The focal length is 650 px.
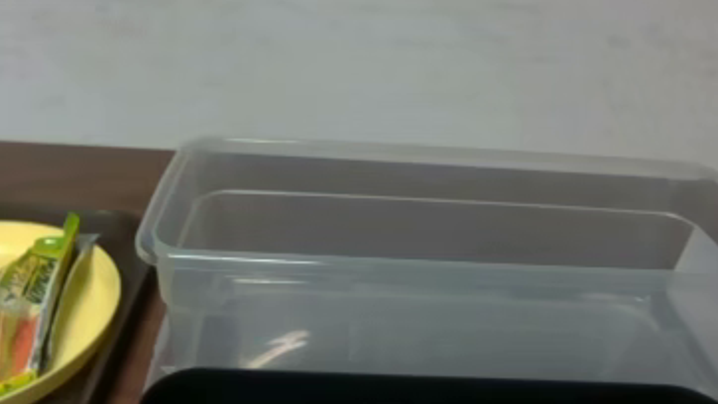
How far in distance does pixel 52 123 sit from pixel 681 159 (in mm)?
576

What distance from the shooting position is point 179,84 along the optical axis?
568mm

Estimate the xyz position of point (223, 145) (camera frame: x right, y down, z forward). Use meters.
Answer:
(-0.077, -0.032, 0.366)

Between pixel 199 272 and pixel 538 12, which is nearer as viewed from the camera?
pixel 199 272

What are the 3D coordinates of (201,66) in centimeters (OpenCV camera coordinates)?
(-13.6, -11.6, 56.1)

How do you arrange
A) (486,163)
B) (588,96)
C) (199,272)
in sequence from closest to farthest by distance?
1. (199,272)
2. (486,163)
3. (588,96)

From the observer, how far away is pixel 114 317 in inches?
14.24

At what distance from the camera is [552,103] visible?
0.578 meters

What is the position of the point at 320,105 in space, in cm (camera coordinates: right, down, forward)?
(-3.5, -8.4, 57.7)

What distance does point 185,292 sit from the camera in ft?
0.915

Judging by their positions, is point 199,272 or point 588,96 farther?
point 588,96

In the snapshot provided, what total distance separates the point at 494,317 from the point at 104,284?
0.229m

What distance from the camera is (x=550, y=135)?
0.591 meters

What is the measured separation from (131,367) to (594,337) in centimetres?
23.6

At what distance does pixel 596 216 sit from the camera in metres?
0.395

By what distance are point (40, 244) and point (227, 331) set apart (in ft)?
0.582

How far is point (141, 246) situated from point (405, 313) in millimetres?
119

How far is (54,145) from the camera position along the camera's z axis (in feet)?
1.928

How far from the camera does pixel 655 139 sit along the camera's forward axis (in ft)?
1.950

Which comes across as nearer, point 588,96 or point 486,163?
point 486,163

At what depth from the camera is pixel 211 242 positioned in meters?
0.373

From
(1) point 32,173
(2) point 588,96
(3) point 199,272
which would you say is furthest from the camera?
(2) point 588,96

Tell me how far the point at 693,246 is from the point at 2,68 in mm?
555
